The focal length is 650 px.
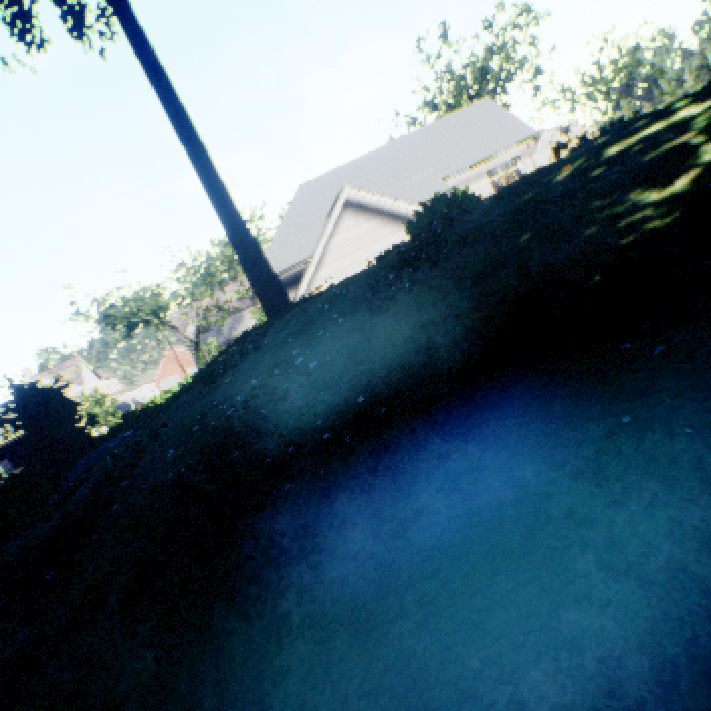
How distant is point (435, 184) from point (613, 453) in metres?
33.7

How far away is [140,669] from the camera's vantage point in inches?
191

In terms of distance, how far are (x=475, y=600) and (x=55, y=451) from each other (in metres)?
20.4

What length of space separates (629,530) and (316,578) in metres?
2.18

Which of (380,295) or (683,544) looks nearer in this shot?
(683,544)

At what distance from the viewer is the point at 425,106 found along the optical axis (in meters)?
67.8

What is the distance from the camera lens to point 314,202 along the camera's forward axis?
46.3 meters

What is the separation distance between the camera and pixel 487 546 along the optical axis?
3.84 metres

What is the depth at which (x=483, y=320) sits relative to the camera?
6.32 meters

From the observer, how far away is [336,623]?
4.09 m

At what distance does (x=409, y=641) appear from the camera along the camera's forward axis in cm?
361

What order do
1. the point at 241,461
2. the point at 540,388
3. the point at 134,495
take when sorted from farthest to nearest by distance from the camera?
the point at 134,495
the point at 241,461
the point at 540,388

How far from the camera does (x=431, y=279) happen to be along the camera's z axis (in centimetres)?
806

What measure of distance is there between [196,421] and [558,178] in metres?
6.04

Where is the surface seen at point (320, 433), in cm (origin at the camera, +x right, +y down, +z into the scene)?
(-34, 79, 643)

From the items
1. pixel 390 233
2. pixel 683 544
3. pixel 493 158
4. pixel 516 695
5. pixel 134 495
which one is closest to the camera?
pixel 516 695

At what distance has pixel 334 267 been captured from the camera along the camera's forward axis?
111 feet

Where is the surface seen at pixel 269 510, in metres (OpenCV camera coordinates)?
(-0.77, 1.41, 5.80)

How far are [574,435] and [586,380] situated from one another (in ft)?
1.58

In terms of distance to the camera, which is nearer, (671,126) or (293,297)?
(671,126)

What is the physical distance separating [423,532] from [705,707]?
2.05m

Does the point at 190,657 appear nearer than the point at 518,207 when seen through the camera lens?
Yes

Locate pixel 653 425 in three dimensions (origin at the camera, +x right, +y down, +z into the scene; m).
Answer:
(1.88, 0.44, 3.98)
